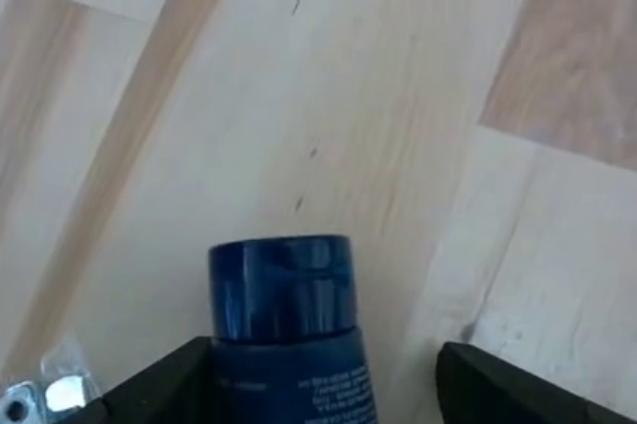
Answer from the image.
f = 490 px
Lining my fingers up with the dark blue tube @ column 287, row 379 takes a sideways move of 9 mm to the left.
